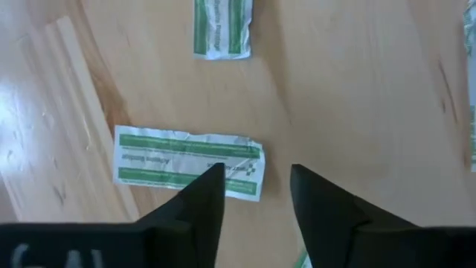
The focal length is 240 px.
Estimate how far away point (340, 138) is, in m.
0.14
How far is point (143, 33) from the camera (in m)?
0.15
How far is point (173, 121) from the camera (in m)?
0.15
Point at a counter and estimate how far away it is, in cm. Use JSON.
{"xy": [357, 88], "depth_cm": 13.6}
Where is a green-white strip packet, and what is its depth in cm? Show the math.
Pixel: (188, 161)
Edge pixels: (114, 151), (264, 171)
Size in the image = √((264 − 114)² + (171 − 151)²) = 151 px
Actual size ≈ 9.9 cm
Distance from the camera = focal length × actual size / size in the image = 240 × 9.9 / 151 = 15.7 cm
